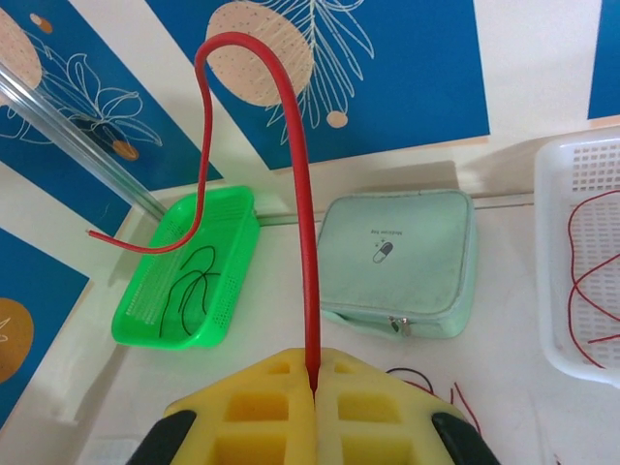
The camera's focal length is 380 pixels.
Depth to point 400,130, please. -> around 62.3 cm
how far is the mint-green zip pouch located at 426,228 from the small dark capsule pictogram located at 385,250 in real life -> around 7.2 cm
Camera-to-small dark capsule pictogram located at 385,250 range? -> around 60.0 cm
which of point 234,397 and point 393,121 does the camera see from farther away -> point 393,121
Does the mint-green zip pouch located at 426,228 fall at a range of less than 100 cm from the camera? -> yep
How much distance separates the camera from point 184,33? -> around 56.6 cm
